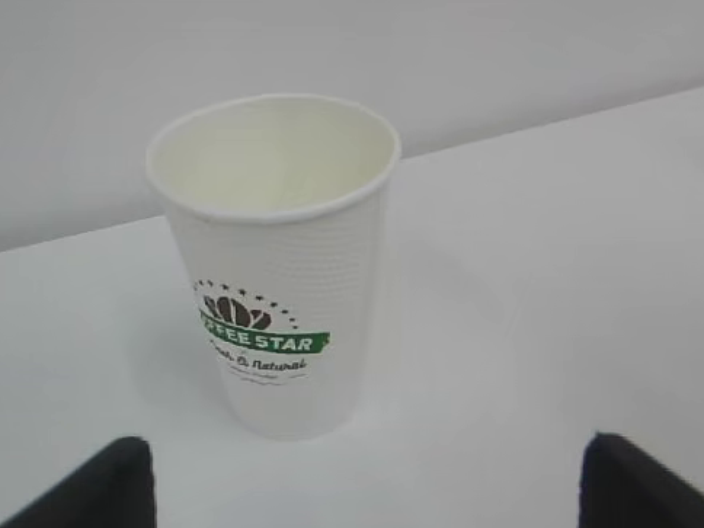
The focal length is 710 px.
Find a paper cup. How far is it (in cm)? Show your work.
Position in the image: (269, 182)
Edges: (231, 405), (283, 95)
Size in pixels = √((283 - 231)² + (405 - 95)²) = 314 px
Real size ≈ 12.5 cm
Distance = focal length · real size / size in pixels = 710 · 12.5 / 314 = 28.3 cm
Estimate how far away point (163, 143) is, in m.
0.25
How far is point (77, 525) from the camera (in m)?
0.09
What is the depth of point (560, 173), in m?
0.47
